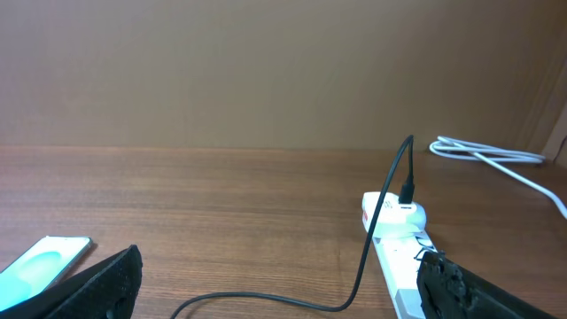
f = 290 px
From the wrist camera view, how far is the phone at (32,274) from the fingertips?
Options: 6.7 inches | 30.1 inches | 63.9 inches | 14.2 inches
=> 14.2 inches
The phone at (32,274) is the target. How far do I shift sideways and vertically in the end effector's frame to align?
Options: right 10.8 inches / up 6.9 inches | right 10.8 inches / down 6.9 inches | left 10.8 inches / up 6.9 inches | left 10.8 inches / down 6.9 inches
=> left 10.8 inches / down 6.9 inches
